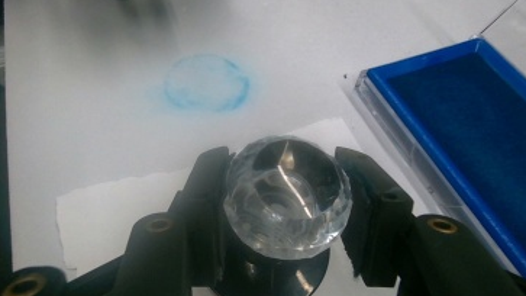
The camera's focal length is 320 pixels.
how wide is the faceted crystal ball at [289, 198], more than 0.8 inches? True or false?
True
What's the distance from my viewpoint to the faceted crystal ball at [289, 198]?
3.3 inches
